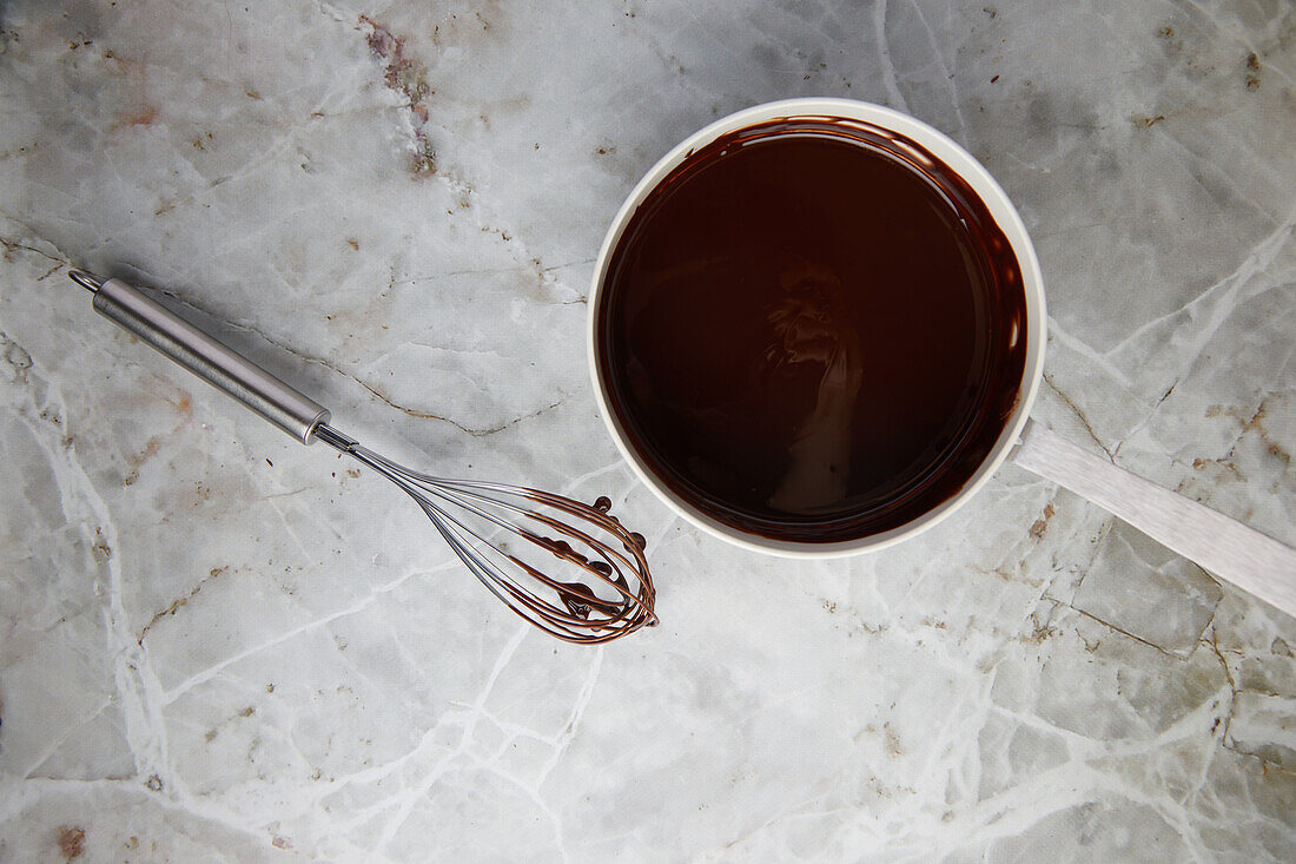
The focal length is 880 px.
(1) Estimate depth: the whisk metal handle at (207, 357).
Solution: Its depth is about 32.4 cm.
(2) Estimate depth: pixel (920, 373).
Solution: Its depth is about 30.6 cm.
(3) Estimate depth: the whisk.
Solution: Its depth is about 35.4 cm.
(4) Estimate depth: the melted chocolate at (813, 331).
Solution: Its depth is about 29.9 cm.
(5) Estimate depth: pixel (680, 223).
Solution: Its depth is about 30.6 cm.
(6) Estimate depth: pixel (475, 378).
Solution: Its depth is about 34.6 cm.
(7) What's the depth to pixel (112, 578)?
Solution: It's about 35.1 cm away.
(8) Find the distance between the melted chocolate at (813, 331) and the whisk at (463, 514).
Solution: It comes to 15.8 cm.
